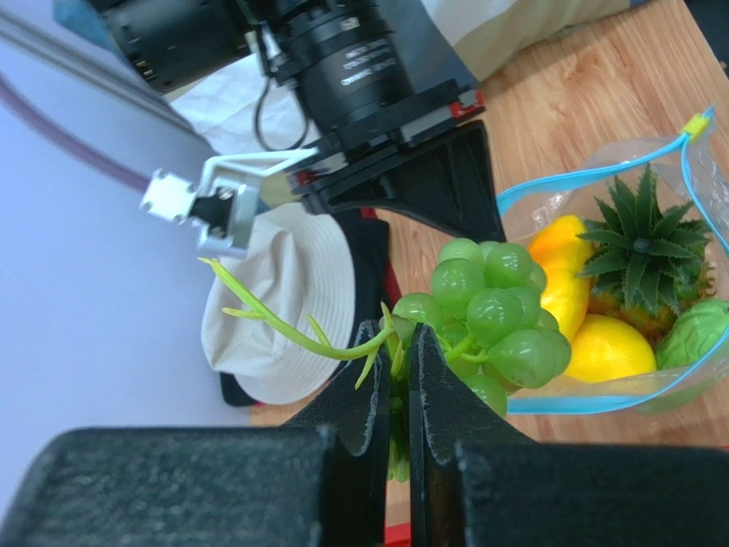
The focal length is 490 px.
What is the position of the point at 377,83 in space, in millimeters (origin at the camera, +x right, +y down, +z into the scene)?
(6, -92, 240)

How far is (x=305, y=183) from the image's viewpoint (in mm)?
253

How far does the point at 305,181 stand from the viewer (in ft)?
0.832

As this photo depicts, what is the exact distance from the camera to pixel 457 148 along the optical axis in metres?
0.275

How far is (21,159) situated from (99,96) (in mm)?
175

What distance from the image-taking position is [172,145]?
83.8 cm

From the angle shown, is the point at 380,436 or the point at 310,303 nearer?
the point at 380,436

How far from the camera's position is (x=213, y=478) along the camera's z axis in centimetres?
3.2

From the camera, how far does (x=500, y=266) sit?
0.170 m

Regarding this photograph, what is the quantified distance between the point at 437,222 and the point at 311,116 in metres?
0.088

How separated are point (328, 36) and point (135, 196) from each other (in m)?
0.600

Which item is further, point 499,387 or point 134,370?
point 134,370

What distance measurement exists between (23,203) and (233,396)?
0.355m

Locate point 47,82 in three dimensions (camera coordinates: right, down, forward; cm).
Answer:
(-42.7, -25.9, 70.1)

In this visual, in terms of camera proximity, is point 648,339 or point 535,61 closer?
point 648,339

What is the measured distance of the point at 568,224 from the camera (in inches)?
13.53

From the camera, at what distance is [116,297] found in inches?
26.20

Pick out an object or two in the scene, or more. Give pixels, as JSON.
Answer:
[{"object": "grape stem", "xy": [288, 330]}]
